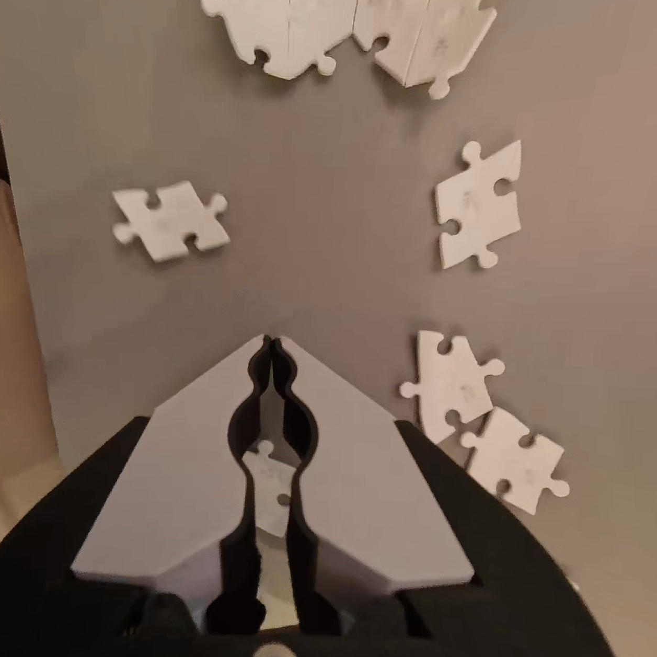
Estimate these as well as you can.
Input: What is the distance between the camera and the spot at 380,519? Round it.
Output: 0.07 metres
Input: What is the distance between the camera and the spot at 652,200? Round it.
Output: 0.16 metres
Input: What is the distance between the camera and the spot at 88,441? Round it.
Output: 0.15 metres
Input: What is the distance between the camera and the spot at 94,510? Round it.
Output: 0.06 metres
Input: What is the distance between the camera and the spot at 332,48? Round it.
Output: 0.15 metres
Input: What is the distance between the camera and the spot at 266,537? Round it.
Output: 0.15 metres
